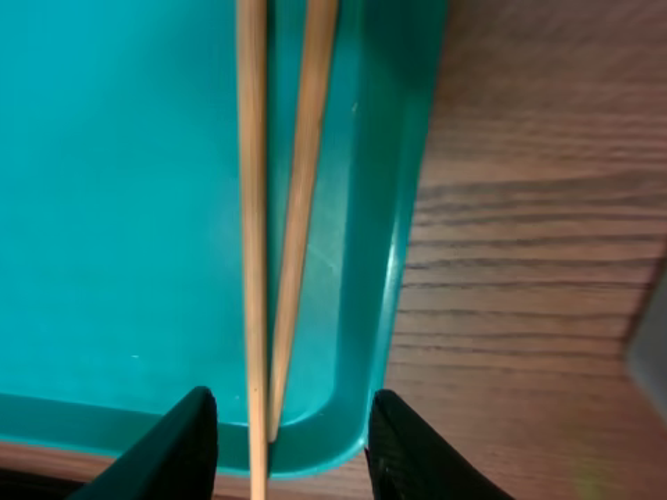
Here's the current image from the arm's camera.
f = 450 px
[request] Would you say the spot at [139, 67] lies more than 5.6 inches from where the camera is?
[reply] No.
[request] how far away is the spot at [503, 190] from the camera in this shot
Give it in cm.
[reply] From where the picture was taken, the spot at [503, 190] is about 13.0 centimeters away.
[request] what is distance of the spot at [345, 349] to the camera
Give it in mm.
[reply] From the viewpoint of this photo, the spot at [345, 349] is 160 millimeters away.
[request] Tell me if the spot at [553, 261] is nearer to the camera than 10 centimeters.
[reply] No.
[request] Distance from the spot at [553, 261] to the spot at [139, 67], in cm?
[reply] From the spot at [139, 67] to the spot at [553, 261] it is 13.0 centimeters.
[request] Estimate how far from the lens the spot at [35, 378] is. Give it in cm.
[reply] In camera coordinates, the spot at [35, 378] has a depth of 18.6 centimeters.
